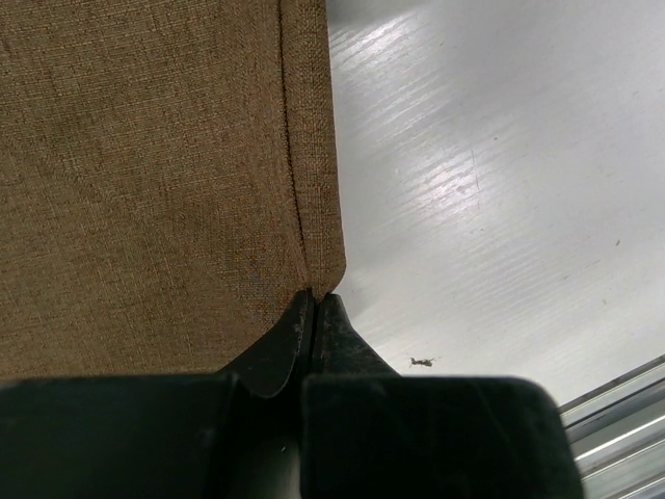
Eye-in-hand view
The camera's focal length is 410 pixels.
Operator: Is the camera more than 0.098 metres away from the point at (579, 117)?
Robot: Yes
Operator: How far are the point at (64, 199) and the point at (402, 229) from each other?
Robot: 0.145 metres
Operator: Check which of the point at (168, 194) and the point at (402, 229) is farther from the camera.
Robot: The point at (402, 229)
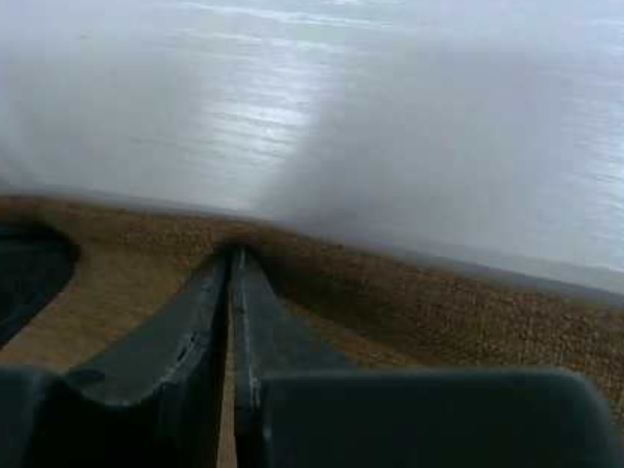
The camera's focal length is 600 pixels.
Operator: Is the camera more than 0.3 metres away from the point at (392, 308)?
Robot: No
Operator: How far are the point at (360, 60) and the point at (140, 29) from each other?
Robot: 0.051 metres
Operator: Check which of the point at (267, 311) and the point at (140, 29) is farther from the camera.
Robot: The point at (140, 29)
